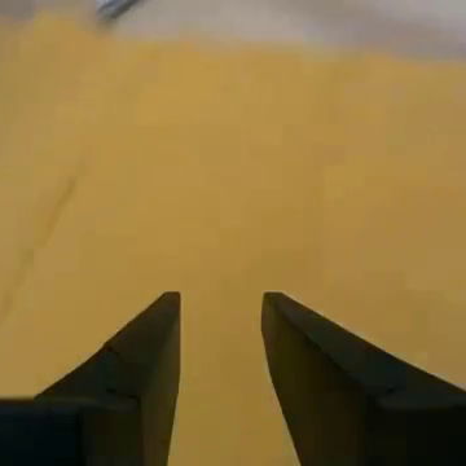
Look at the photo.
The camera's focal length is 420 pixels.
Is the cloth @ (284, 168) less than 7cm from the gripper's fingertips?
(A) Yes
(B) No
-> B
